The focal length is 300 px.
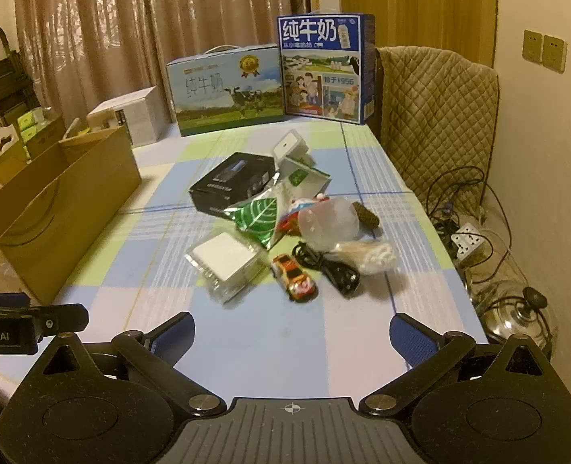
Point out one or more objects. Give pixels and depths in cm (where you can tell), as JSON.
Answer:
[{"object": "coiled black cable", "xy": [329, 266]}, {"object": "clear plastic case", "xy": [228, 264]}, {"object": "checked tablecloth", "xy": [163, 246], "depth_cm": 40.9}, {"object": "green leaf-print packet", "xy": [261, 217], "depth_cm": 39.4}, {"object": "toy car", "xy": [295, 278], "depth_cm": 32.0}, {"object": "black box", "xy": [232, 181], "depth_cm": 44.3}]

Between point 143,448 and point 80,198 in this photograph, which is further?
point 80,198

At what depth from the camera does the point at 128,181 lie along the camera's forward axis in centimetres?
52.4

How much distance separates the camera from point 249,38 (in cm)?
134.6

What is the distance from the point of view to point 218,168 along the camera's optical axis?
0.48m

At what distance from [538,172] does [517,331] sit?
0.48 metres

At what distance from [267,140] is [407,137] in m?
0.41

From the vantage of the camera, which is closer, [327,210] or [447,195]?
[327,210]

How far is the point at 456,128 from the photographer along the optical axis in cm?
76.4

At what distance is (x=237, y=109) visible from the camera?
0.71m

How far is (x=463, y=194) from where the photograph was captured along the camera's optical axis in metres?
0.89

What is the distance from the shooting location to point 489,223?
2.823 ft

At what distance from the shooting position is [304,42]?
62.6 centimetres

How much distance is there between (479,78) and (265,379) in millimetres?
943

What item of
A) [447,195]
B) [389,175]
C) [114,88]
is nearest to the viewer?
[389,175]

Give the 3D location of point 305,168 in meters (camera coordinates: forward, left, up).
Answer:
(0.490, -0.032, 0.105)

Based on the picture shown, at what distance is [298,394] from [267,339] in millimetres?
67

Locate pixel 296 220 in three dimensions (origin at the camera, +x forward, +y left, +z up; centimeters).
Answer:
(37.9, -1.3, 1.4)
